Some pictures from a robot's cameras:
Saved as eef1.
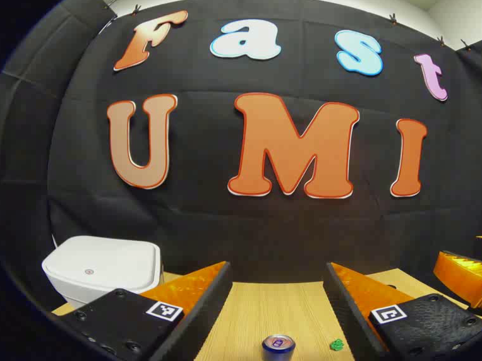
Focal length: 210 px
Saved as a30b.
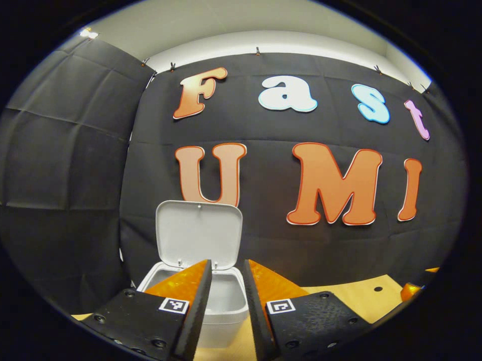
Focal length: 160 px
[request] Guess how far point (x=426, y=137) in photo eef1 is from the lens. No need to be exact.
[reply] 493 mm.
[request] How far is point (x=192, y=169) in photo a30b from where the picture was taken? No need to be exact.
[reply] 666 mm.
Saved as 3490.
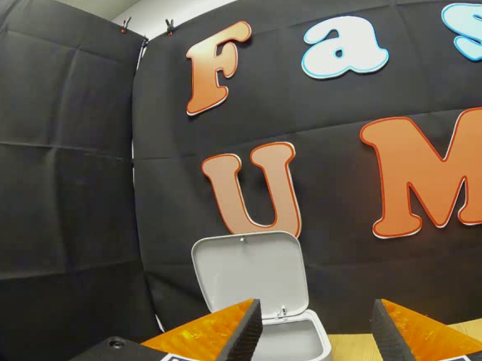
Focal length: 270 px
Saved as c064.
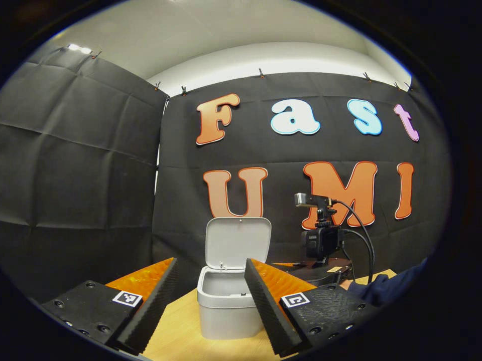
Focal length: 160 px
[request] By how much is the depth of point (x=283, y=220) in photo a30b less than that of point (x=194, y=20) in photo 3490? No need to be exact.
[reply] 507 mm.
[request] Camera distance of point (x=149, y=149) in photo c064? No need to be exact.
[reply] 863 mm.
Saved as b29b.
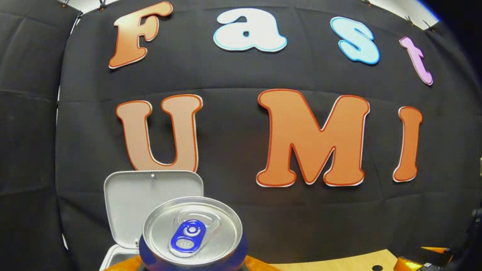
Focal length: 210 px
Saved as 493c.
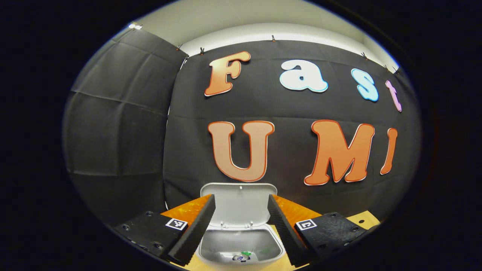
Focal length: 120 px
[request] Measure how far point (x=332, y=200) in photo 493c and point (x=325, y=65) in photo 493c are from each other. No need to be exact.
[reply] 856 mm.
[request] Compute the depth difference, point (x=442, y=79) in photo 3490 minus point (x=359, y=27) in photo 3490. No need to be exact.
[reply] -140 mm.
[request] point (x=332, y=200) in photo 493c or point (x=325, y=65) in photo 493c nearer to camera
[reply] Point (x=332, y=200) in photo 493c.
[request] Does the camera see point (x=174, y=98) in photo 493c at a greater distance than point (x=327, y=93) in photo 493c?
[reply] Yes.
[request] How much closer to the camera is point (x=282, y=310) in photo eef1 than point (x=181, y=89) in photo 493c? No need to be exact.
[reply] 205 mm.
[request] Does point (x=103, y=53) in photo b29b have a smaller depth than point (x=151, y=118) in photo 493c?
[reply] No.
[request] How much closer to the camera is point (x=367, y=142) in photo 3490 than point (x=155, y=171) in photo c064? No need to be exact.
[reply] 307 mm.
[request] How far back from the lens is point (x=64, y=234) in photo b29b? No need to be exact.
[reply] 518 mm.
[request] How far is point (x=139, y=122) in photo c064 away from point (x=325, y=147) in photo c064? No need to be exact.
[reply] 1052 mm.
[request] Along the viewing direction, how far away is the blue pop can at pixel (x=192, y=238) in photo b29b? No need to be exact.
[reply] 88 mm.
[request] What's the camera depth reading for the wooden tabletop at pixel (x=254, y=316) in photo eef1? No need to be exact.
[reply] 485 mm.
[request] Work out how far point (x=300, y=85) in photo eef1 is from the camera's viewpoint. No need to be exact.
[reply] 541 mm.
